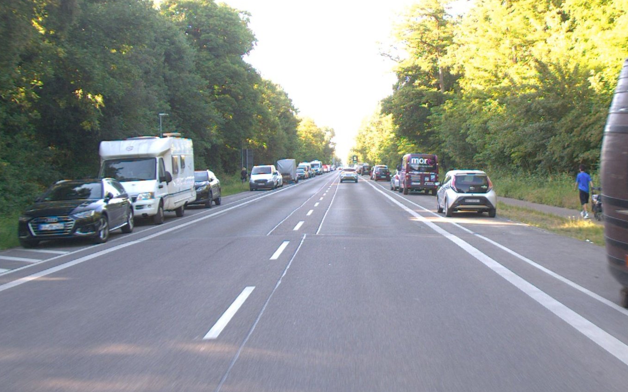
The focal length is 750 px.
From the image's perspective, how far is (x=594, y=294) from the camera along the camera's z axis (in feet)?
29.8

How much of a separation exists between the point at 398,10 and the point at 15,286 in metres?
70.4

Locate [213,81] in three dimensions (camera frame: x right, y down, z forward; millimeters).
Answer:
(-9599, -10509, 72428)

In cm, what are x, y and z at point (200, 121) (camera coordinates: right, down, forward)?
(-969, -617, 6487)

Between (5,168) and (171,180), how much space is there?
27.9 ft

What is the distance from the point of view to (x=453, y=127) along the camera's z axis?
5941 centimetres

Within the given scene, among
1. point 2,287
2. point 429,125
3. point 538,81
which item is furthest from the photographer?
point 429,125

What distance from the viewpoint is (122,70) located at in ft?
107

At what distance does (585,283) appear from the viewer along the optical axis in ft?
32.4

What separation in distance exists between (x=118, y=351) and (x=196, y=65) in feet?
220

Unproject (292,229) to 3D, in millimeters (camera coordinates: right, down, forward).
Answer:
(-537, 799, 18840)

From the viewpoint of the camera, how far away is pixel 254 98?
77.3 metres

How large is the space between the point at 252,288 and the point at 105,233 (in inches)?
357

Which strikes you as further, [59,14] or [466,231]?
[59,14]

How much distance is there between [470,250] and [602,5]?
1273 inches

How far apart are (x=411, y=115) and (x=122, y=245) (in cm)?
6323

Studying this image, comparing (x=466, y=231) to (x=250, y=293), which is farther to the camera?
(x=466, y=231)

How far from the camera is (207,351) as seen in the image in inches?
258

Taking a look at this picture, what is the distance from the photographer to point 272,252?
45.3 feet

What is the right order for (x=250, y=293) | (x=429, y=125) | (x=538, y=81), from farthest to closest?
(x=429, y=125), (x=538, y=81), (x=250, y=293)

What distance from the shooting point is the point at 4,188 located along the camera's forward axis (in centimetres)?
2874

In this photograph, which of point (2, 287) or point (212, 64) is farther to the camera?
point (212, 64)

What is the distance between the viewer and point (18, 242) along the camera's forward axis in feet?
60.0
